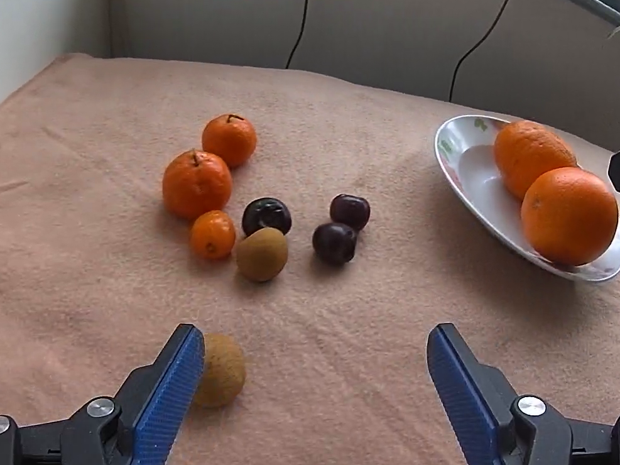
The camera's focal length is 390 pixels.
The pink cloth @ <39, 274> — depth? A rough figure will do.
It's roughly 17 cm from the lens.
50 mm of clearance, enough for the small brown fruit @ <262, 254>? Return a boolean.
true
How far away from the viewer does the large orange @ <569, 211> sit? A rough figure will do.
Its depth is about 19 cm.
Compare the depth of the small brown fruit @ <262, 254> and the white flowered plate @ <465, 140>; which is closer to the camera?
The small brown fruit is closest.
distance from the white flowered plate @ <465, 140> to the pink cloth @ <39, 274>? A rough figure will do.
It comes to 31 cm.
